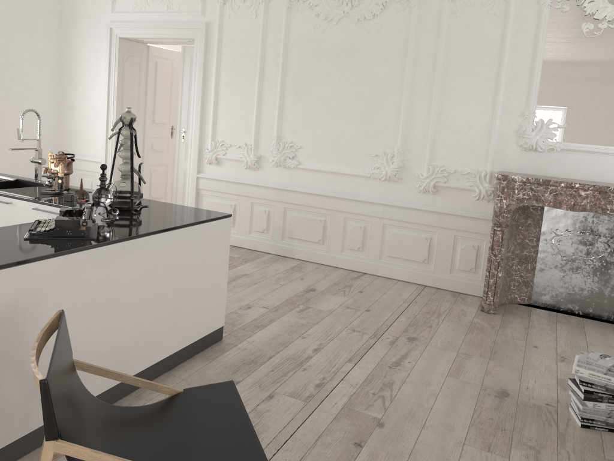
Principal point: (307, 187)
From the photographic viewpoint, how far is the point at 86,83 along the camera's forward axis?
7150mm

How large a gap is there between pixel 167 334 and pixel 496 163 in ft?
11.2

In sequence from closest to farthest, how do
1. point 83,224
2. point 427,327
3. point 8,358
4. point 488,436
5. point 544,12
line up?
point 8,358 → point 83,224 → point 488,436 → point 427,327 → point 544,12

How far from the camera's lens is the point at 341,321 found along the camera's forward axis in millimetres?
4215

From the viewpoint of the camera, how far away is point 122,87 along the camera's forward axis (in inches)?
279

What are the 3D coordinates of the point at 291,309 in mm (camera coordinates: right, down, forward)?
(-126, 1003, 4385)

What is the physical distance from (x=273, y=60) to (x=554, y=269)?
142 inches

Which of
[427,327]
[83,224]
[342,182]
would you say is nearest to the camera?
[83,224]

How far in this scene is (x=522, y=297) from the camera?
5.06 metres

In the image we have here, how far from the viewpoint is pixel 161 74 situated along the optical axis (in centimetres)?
762

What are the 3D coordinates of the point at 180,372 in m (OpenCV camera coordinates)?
(-0.76, 1.10, 3.17)

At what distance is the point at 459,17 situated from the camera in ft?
16.6

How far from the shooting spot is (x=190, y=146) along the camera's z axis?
6.48 meters

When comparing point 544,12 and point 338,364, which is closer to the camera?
point 338,364

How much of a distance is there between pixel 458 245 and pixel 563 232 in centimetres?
96

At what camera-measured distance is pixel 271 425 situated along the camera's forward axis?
271cm

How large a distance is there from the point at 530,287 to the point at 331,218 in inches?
82.2

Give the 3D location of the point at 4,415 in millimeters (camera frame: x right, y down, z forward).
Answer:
(-1249, 938, 2188)

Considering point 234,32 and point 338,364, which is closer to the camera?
point 338,364

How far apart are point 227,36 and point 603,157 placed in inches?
162

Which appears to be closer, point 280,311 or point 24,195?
point 24,195

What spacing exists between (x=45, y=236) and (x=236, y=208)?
3.78m

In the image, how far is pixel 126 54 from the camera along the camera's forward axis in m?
7.07
